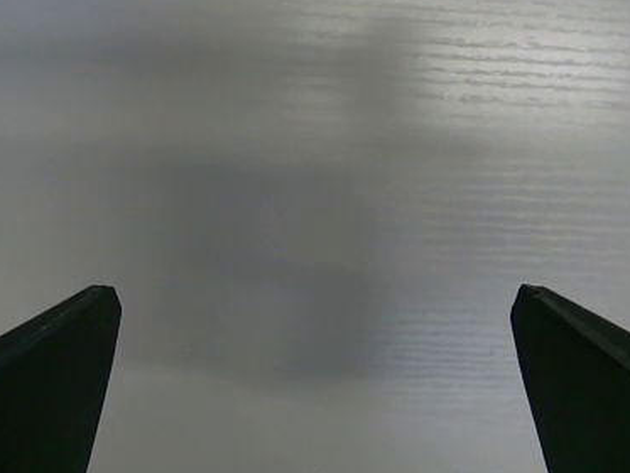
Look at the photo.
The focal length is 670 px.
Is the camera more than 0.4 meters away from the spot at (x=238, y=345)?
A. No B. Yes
A
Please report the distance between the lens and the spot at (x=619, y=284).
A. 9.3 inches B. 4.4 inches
A
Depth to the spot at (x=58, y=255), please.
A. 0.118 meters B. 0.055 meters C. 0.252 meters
C
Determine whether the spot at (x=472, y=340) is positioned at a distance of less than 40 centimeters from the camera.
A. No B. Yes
B
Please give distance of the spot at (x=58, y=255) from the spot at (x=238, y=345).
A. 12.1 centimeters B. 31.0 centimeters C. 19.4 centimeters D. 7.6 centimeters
D
